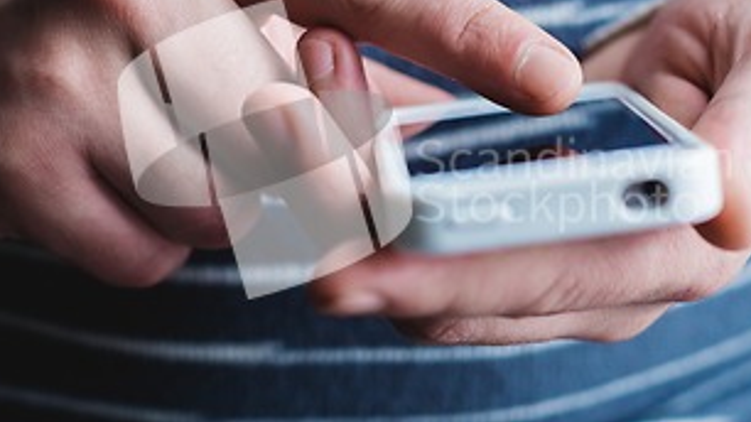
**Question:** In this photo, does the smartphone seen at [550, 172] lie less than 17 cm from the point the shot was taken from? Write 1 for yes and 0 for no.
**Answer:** 0

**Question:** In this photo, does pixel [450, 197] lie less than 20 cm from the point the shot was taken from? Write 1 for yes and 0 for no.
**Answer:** 0

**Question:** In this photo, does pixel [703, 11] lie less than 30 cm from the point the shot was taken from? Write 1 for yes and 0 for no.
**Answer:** 0

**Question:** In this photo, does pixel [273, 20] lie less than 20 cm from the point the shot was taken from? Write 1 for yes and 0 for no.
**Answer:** 0

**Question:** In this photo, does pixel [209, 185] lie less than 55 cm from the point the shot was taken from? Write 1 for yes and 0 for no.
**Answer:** 1

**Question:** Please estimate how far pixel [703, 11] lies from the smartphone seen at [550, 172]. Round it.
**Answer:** Roughly 0.10 m.

